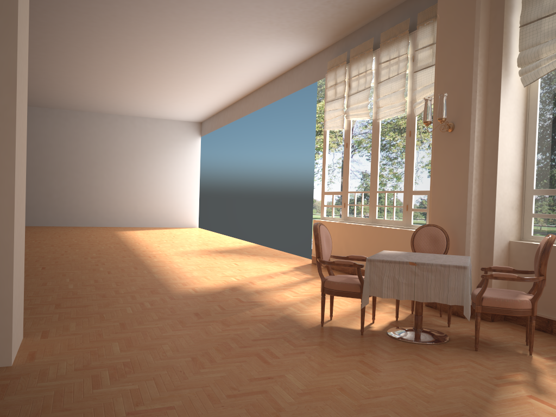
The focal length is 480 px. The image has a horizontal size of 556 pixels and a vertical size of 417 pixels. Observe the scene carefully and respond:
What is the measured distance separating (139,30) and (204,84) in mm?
3878

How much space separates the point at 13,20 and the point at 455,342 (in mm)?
3977

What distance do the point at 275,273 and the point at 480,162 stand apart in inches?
141

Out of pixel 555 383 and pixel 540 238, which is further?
pixel 540 238

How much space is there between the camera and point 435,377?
3.15 metres

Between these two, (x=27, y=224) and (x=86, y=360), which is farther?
(x=27, y=224)

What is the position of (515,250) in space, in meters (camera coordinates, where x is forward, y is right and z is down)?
(4.70, 2.32, 0.35)

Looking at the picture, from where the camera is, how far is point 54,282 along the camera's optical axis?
610 centimetres

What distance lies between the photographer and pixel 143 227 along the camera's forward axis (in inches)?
693

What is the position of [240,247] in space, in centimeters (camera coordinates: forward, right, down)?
(1123, -87, 78)

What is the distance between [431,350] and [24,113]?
11.5 ft

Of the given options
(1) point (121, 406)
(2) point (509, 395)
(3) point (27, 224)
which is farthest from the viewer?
(3) point (27, 224)

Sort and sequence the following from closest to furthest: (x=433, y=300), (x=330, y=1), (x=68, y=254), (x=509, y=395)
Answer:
(x=509, y=395), (x=433, y=300), (x=330, y=1), (x=68, y=254)

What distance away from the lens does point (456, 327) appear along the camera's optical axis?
448 centimetres

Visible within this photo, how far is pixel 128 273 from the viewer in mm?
6978

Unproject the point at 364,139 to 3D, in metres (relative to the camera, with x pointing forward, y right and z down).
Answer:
(7.56, 1.35, -1.18)

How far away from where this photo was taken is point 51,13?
7.70 meters

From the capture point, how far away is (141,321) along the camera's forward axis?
430 cm

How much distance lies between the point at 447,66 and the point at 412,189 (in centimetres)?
178

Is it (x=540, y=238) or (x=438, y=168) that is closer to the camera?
(x=540, y=238)

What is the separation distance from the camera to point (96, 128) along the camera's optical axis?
16.9 m

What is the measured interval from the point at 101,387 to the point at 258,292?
316 cm

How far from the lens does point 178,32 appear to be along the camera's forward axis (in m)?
8.39
